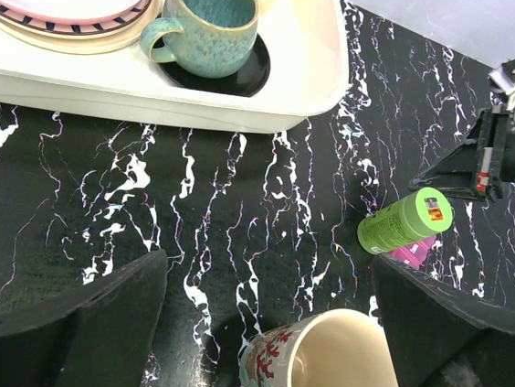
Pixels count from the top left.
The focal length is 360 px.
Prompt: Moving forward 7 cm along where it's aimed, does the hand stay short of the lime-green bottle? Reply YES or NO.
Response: YES

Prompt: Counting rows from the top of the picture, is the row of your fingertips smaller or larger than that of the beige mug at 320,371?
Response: smaller

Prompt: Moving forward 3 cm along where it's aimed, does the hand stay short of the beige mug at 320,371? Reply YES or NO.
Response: NO

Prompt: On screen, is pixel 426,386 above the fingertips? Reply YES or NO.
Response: NO

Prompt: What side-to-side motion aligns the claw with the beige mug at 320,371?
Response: right 4.6 cm

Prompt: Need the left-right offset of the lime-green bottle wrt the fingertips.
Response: right 14.7 cm

